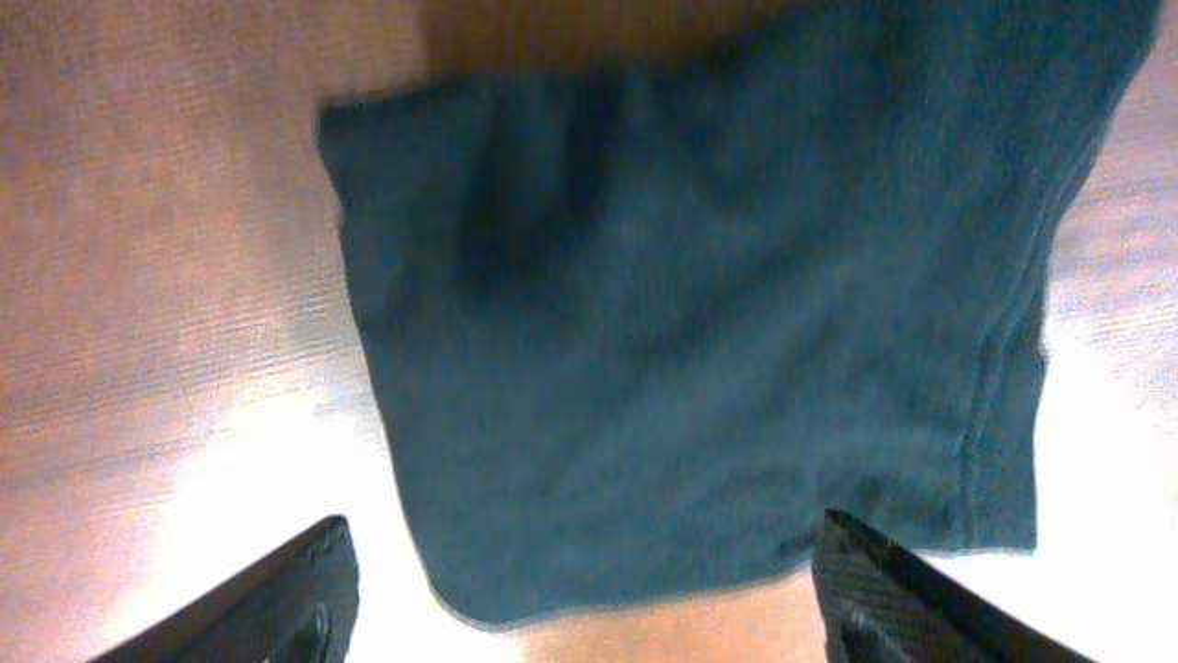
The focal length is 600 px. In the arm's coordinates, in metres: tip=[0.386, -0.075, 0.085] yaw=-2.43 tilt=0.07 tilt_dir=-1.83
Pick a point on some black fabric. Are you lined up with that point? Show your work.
Black fabric: pixel (696, 260)
Spot straight below the gripper: (570, 324)
Offset right in the image ≈ 0.036 m
Offset up in the image ≈ 0.019 m
Image right, in the arm's axes = (cos(yaw), sin(yaw)) = (cos(-2.43), sin(-2.43)) = (-0.757, -0.653)
Image up, in the arm's axes = (-sin(yaw), cos(yaw)) = (0.653, -0.757)
Move = offset right * image right + offset up * image up = 0.036 * (-0.757, -0.653) + 0.019 * (0.653, -0.757) = (-0.015, -0.038) m
Goal = tip + move = (0.386, -0.075) + (-0.015, -0.038) = (0.371, -0.113) m
Distance to move = sqrt((-0.015)^2 + (-0.038)^2) = 0.041 m
Lined up (within 0.02 m)? 0.041 >= 0.02, so no
